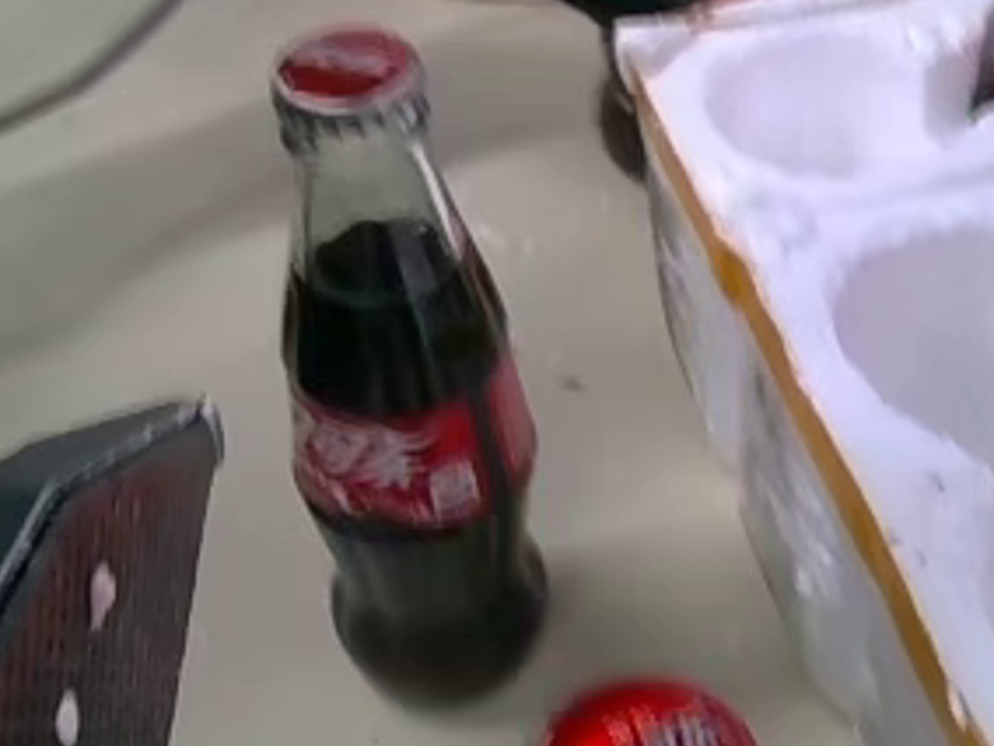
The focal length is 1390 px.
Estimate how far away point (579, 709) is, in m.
0.17
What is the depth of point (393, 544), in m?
0.31
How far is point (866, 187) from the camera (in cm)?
33.1
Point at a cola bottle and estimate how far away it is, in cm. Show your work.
Location: (414, 425)
Edges: (289, 376), (509, 356)
Size in pixels = √((509 - 289)² + (376 - 356)²) = 221 px
Actual size ≈ 4.8 cm
Distance from the camera = focal length · actual size / size in pixels = 1390 · 4.8 / 221 = 30.2 cm
